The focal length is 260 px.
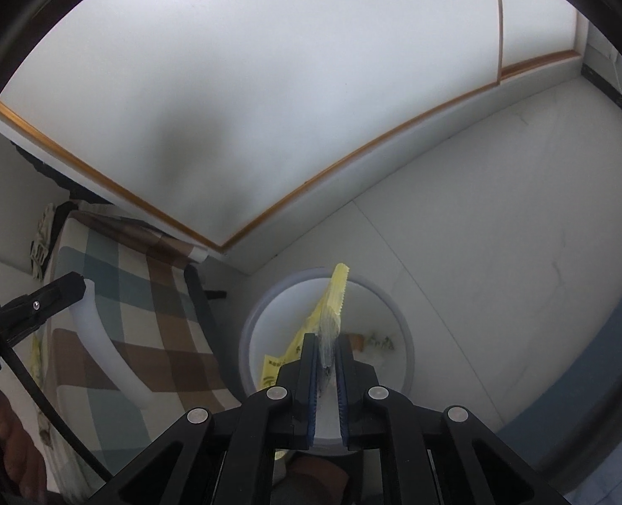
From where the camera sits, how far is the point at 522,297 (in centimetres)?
36.2

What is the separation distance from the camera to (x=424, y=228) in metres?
0.49

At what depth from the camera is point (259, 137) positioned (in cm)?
36.0

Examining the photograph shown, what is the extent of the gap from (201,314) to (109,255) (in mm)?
204

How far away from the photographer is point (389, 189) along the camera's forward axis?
557mm

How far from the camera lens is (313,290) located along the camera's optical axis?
313 mm

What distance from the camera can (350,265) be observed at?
1.737 feet

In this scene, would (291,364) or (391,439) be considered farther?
(291,364)

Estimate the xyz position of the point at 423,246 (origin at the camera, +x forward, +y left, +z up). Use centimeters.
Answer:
(48.2, -22.3, 1.5)

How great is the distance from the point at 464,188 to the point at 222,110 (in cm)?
49.5

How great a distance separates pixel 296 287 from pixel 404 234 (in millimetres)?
300

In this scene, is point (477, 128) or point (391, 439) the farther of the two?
point (477, 128)

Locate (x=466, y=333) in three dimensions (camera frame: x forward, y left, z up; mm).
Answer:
(389, -280, -141)

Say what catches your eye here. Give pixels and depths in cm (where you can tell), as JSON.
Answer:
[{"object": "round white bin", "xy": [396, 315], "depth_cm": 23.6}, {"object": "yellow wrapper", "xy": [334, 296]}]

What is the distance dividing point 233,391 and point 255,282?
0.30 metres

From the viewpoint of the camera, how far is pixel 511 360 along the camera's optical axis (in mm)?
332

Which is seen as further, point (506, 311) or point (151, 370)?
point (506, 311)

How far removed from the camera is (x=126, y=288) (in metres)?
0.30
